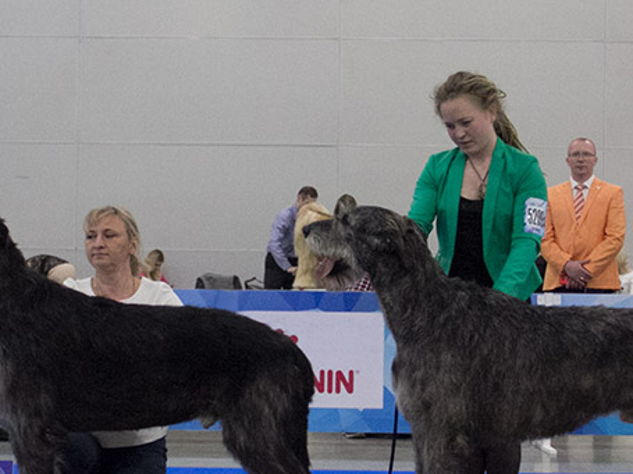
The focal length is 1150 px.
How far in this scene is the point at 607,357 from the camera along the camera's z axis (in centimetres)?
386

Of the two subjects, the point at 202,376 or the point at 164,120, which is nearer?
the point at 202,376

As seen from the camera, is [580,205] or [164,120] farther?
[164,120]

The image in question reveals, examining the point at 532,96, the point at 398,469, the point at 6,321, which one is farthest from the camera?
the point at 532,96

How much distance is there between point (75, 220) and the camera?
11.8 m

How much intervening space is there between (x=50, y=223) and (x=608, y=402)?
29.0 ft

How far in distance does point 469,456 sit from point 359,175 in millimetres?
8082

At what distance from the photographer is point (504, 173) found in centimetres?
437

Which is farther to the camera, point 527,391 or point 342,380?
point 342,380

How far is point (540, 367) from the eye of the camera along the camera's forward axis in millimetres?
3840

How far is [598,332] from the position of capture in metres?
3.88

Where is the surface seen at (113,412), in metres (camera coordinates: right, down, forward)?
(-0.68, 0.59, 3.82)

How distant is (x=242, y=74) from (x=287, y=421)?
27.7 feet

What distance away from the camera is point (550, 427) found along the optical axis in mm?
3905

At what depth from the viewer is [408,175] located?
11899 millimetres

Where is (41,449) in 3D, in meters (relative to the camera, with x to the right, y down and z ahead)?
(-0.90, 0.70, 3.72)

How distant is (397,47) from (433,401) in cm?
847

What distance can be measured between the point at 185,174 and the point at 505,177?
786cm

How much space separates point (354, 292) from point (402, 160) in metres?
4.57

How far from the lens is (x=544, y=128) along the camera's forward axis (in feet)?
39.2

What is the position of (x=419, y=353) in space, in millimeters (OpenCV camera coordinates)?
(347, 395, 3873)

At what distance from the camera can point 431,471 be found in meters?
3.82

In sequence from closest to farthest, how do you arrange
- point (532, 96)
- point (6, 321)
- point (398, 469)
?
point (6, 321) < point (398, 469) < point (532, 96)
